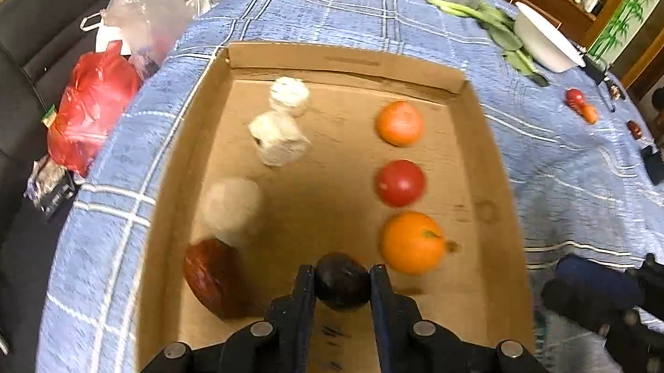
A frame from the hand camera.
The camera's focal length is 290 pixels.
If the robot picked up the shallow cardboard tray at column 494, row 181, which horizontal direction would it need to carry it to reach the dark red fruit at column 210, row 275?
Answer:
left
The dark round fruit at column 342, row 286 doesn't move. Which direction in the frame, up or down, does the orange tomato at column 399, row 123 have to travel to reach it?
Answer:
down
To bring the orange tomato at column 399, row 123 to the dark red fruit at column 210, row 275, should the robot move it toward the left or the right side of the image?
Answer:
left
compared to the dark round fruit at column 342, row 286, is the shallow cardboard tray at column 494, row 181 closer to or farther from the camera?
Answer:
farther
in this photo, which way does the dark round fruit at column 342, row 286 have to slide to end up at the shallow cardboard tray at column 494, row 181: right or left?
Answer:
right
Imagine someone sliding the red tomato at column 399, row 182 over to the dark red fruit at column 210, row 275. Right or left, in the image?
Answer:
left
